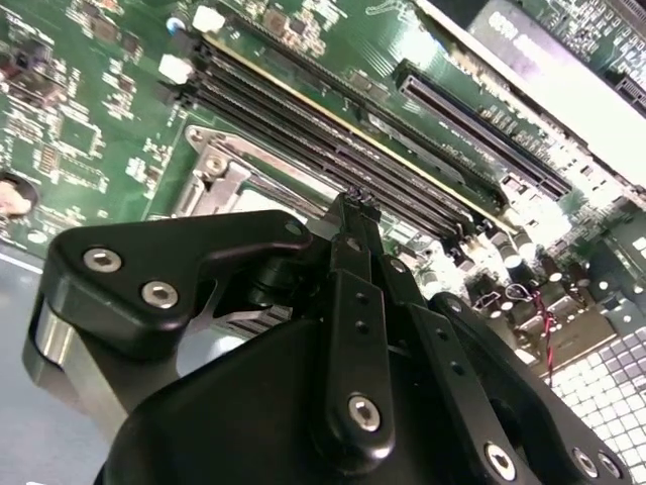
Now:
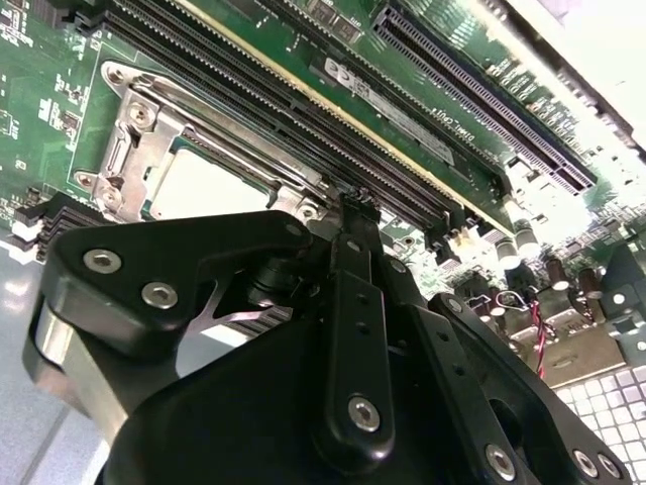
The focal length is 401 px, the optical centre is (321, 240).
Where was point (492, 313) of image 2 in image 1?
[502, 308]
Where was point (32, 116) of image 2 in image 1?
[120, 172]
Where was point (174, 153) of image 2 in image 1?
[239, 194]
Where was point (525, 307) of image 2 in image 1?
[529, 297]
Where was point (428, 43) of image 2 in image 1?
[438, 97]
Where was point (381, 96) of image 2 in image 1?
[406, 137]
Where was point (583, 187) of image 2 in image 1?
[562, 194]
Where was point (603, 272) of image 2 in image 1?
[587, 265]
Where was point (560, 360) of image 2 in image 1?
[564, 342]
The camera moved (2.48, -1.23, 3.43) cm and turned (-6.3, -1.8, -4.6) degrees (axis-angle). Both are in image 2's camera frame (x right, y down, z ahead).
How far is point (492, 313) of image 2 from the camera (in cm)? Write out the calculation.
In image 1: (502, 308)
Lens distortion: small
With the camera's turn undone = (502, 308) rotated by (6.3, 1.8, 4.6) degrees = (510, 279)
Shift in y = 279 - 313 = -34 px
Pixels from centre = 279 - 240 = 39 px
Depth = (focal length * move down - pixels from centre * move ahead) / shift = (401 * (-1.23) - 39 * 3.43) / (-34) = (-493.23 - 133.77) / (-34) = -627 / (-34) = 18.4 cm
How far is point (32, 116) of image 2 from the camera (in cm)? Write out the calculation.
In image 1: (120, 172)
Lens distortion: small
With the camera's turn undone = (120, 172) rotated by (6.3, 1.8, 4.6) degrees = (138, 111)
Shift in x = 138 - 32 = 106 px
Pixels from centre = 138 - 321 = -183 px
Depth = (focal length * move right - pixels from centre * move ahead) / shift = (401 * 2.48 - (-183) * 3.43) / 106 = (994.48 - (-627.69)) / 106 = 1622.17 / 106 = 15.3 cm
